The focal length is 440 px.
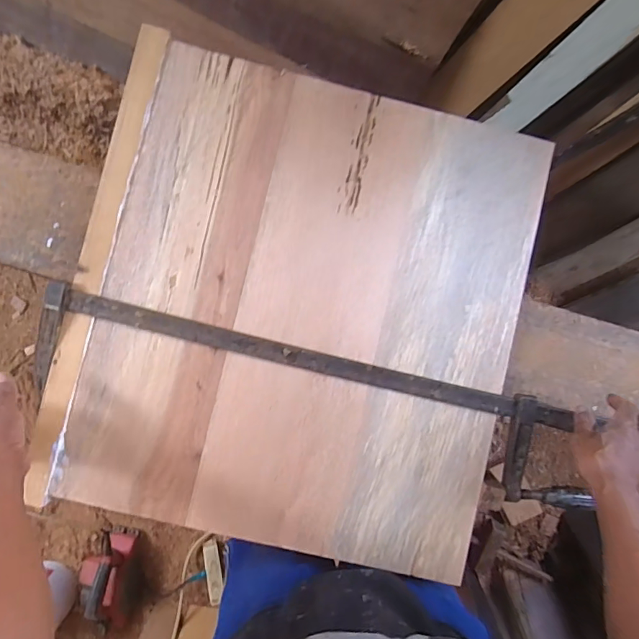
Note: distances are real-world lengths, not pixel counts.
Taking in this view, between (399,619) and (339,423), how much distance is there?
250 millimetres

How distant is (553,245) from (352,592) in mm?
875

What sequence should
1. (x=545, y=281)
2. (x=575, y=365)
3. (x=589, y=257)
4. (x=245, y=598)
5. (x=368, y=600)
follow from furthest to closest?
(x=545, y=281) > (x=589, y=257) > (x=575, y=365) > (x=245, y=598) > (x=368, y=600)

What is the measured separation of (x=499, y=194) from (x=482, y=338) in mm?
223

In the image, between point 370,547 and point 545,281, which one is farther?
point 545,281

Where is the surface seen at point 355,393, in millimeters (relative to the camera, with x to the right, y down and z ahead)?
(54, 110, 655)

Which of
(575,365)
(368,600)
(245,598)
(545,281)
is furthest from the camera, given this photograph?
(545,281)

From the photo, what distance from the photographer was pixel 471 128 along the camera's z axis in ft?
2.23

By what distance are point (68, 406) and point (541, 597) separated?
4.170ft

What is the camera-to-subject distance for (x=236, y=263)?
2.156 ft

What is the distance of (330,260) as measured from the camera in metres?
0.67

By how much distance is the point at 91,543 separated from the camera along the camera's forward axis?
1231 millimetres

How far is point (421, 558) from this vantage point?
0.65 m

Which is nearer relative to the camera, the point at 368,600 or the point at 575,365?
the point at 368,600

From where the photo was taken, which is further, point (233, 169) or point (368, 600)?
point (233, 169)

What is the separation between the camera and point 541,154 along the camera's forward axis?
676mm

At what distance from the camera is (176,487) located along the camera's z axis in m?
0.64

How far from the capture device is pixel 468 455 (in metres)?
0.67

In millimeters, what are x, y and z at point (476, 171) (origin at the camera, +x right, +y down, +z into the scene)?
(242, -227, 676)

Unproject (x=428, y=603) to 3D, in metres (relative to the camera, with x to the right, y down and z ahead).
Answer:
(0.156, 0.407, 0.629)

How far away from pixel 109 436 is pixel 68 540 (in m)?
0.86

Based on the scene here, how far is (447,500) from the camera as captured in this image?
0.66 meters

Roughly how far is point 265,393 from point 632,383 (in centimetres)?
58.6
